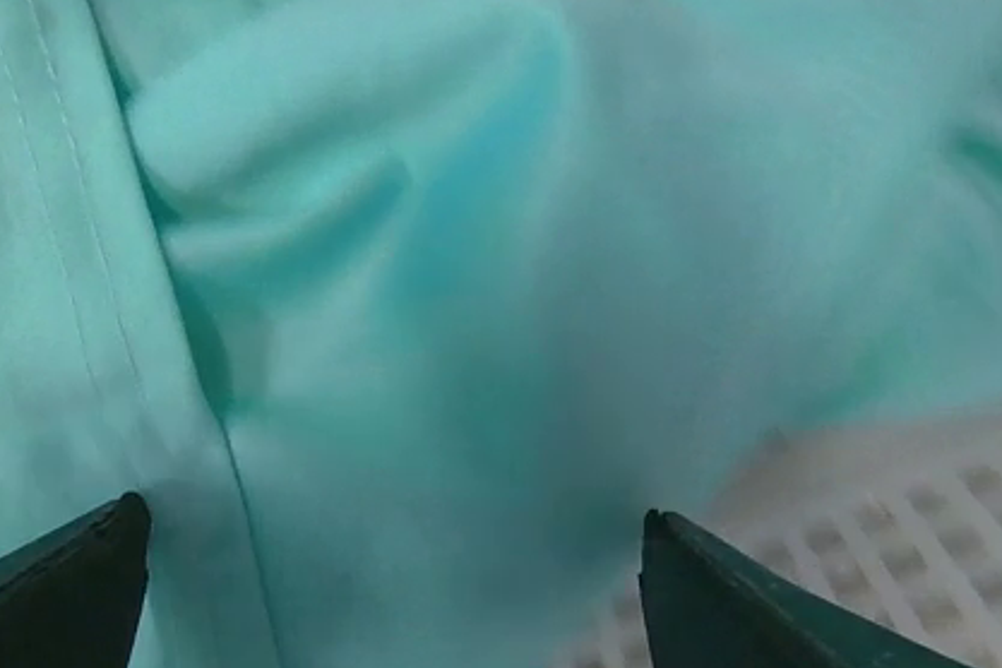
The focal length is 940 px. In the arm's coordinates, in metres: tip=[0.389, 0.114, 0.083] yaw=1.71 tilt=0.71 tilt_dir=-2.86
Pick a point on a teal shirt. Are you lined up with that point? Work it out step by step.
Teal shirt: pixel (392, 205)
Where the gripper would land if lowered vertically: (396, 521)
Offset right in the image ≈ -0.002 m
Offset up in the image ≈ 0.051 m
Image right, in the arm's axes = (cos(yaw), sin(yaw)) = (cos(1.71), sin(1.71)) = (-0.139, 0.990)
Image up, in the arm's axes = (-sin(yaw), cos(yaw)) = (-0.990, -0.139)
Move = offset right × image right + offset up × image up = -0.002 × (-0.139, 0.990) + 0.051 × (-0.990, -0.139) = (-0.050, -0.009) m
Target = tip + move = (0.389, 0.114) + (-0.050, -0.009) = (0.339, 0.105) m
Length of the move = √((-0.050)² + (-0.009)²) = 0.051 m
Lined up (within 0.02 m)? 0.051 ≥ 0.02, so no
